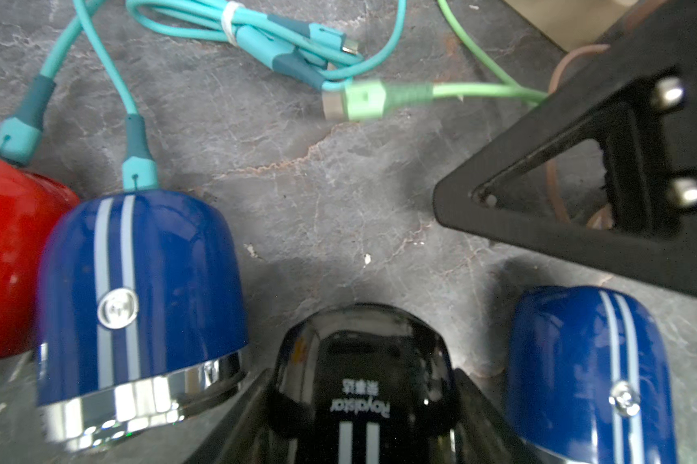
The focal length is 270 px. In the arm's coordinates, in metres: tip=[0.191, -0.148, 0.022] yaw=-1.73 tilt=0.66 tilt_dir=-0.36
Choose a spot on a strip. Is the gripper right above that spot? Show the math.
Strip: pixel (104, 209)
Spot straight below the gripper: (362, 377)
Gap right in the image ≈ -0.082 m
Gap up in the image ≈ 0.053 m
Image right, in the arm's axes = (cos(yaw), sin(yaw)) = (cos(-1.73), sin(-1.73)) = (-0.159, -0.987)
Image up, in the arm's axes = (-sin(yaw), cos(yaw)) = (0.987, -0.159)
Move = gap right × image right + gap up × image up = -0.082 × (-0.159, -0.987) + 0.053 × (0.987, -0.159) = (0.065, 0.073) m
Goal = tip + move = (0.191, -0.148) + (0.065, 0.073) = (0.256, -0.075) m
Distance to move = √(0.065² + 0.073²) = 0.098 m
Lined up (within 0.02 m)? 0.098 ≥ 0.02, so no
